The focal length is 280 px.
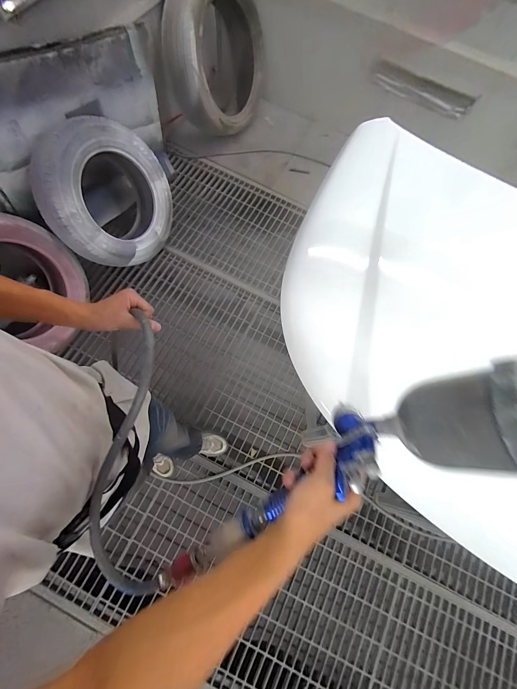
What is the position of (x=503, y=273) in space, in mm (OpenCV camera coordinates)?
(745, -215, 855)

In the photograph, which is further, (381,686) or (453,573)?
(453,573)

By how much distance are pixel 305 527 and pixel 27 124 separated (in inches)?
61.57

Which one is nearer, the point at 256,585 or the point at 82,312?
the point at 256,585

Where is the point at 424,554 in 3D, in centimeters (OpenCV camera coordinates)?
(73.5, 93.0, 124.2)

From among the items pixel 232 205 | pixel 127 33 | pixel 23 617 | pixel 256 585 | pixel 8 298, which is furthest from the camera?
pixel 232 205

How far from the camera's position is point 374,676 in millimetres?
1095

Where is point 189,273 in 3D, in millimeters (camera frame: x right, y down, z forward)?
(-405, -415, 1639)

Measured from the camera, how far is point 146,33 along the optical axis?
1.202 metres

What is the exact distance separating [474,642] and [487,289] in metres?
1.415

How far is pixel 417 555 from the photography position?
1236mm

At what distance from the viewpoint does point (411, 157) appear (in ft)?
2.774

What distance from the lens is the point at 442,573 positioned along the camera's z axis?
4.004 ft

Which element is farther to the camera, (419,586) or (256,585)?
(419,586)

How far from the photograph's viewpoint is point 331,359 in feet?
4.125

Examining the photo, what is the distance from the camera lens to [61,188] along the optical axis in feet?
3.515

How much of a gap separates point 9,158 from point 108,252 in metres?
0.441

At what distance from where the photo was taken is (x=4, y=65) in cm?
89.8

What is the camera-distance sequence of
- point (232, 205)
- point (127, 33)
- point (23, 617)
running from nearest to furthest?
point (23, 617) < point (127, 33) < point (232, 205)

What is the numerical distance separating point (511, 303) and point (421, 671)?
1449 millimetres

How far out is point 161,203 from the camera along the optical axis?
1478 millimetres

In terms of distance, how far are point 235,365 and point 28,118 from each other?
1.335m

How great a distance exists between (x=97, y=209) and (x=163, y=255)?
0.391m
